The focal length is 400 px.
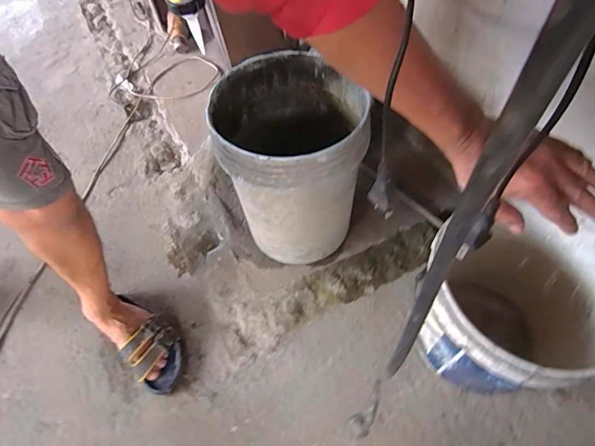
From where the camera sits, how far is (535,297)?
831 mm

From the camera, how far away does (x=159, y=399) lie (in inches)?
33.55

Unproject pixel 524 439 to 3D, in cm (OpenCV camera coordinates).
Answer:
(44.2, 42.2, 76.7)

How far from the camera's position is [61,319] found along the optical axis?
962 mm

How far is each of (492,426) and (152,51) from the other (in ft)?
5.046

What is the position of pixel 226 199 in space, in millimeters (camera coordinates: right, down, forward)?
(-189, -64, 1103)

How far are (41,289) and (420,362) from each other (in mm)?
910

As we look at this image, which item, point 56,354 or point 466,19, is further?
point 56,354

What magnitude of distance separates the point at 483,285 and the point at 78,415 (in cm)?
91.2

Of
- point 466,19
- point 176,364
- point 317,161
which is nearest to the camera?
point 317,161

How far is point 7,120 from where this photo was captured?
49.9 cm

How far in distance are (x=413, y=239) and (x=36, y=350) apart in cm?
91.0

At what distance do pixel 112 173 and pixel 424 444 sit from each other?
1046mm

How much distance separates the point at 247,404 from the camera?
0.835m

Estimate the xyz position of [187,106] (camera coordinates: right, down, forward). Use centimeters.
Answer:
(-35.2, -37.4, 131.9)

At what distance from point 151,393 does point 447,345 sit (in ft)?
1.991

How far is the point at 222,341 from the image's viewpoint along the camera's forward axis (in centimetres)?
90.8

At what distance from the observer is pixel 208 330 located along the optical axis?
0.923 meters

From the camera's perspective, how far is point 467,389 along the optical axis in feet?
2.620

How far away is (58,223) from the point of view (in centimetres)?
59.5

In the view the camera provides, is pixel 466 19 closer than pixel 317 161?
No

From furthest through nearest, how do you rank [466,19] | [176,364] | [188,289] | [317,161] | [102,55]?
1. [102,55]
2. [188,289]
3. [176,364]
4. [466,19]
5. [317,161]

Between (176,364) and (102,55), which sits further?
(102,55)
